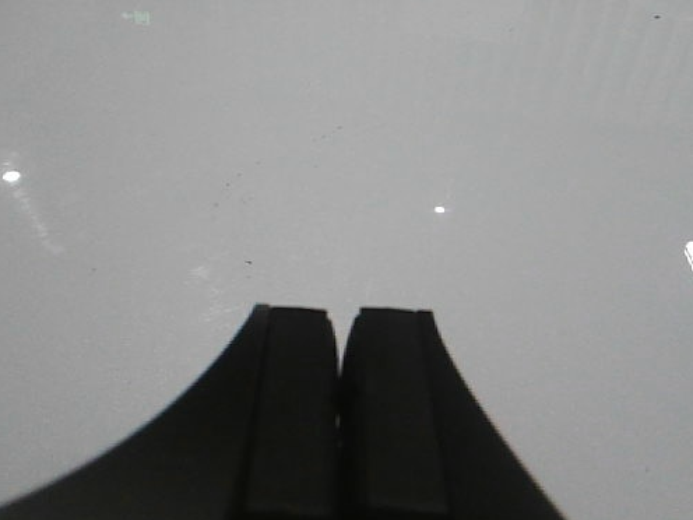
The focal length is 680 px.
**From this vantage point, how far off is pixel [99, 336]? Roughly is fine. Write numbers in words.**
Three hundred three millimetres.

**Estimate how far from the lens pixel [118, 315] is. Roughly is fine. Write numbers in words.**
Three hundred fourteen millimetres.

**Depth estimate for pixel [324, 30], please. Roughly is fine. Write numbers in words.**
Five hundred ninety-three millimetres.

**If I'm looking through this camera, how far away is pixel [281, 319]? Roughly is fine. Write numbers in words.**
One hundred eleven millimetres.

**How far away from the viewer does pixel [154, 365] sit? Roughly is fine. Write numbers in words.**
Two hundred ninety-three millimetres.

